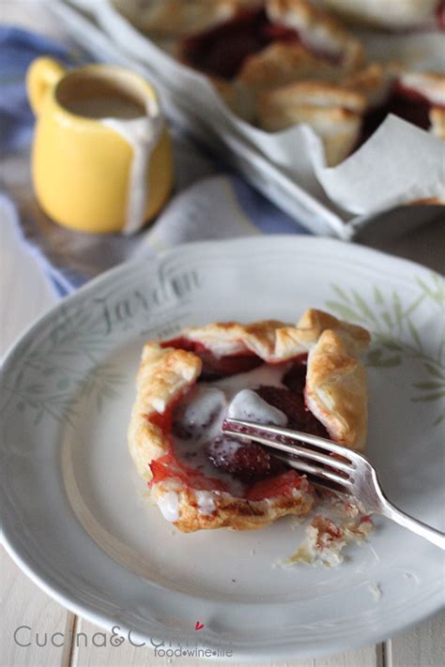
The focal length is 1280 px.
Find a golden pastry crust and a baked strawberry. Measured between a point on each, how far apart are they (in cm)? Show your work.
Golden pastry crust: at (269, 347), depth ≈ 51.5 cm
Baked strawberry: at (242, 459), depth ≈ 47.7 cm
Offset in the image plane ≈ 4.3 cm
Depth offset = 51.5 - 47.7 = 3.8 cm
Total distance = √(offset in the image plane² + depth offset²) = √(4.3² + 3.8²) = 5.7 cm
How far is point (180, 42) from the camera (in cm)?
72.9
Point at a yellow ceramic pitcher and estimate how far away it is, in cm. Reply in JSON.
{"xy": [97, 147], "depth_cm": 61.8}
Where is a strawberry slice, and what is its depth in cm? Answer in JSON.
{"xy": [216, 362], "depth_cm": 51.8}
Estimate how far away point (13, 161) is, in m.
0.70
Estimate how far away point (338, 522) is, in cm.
47.4
